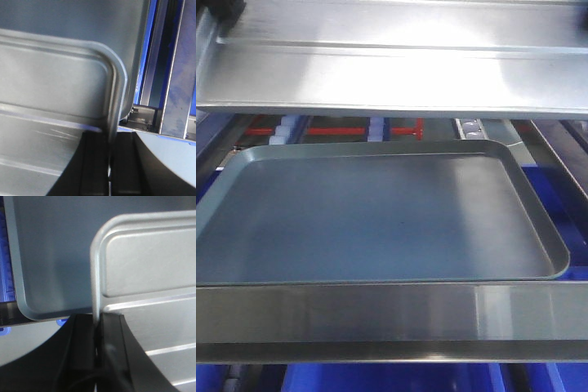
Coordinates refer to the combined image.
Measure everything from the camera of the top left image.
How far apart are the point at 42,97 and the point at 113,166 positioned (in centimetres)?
7.2

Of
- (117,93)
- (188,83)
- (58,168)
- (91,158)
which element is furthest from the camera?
(188,83)

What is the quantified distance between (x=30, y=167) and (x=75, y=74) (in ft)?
0.26

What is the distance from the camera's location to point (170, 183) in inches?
2.56

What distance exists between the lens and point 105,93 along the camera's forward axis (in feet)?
0.41

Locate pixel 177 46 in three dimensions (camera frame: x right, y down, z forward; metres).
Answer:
(0.104, -0.069, 0.260)

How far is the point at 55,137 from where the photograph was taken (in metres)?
0.14

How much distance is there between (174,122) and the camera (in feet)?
0.85

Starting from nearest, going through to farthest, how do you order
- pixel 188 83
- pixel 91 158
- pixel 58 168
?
pixel 91 158 → pixel 58 168 → pixel 188 83

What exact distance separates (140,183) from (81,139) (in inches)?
1.60

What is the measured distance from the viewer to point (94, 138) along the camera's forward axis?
0.10 metres

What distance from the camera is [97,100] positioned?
128mm

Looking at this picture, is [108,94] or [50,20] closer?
[108,94]

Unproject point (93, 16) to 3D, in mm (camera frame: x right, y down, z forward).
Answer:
(-6, -116, 283)

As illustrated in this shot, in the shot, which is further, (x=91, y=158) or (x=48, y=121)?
(x=48, y=121)

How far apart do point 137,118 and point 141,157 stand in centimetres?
20.6

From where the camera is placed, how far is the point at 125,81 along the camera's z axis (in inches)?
4.47

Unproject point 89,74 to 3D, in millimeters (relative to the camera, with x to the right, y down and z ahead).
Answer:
(-5, -15, 125)

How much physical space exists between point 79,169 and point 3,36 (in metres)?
0.10

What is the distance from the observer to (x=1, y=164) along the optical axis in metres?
0.16

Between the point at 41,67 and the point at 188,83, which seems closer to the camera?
the point at 41,67

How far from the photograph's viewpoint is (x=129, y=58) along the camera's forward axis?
280 millimetres
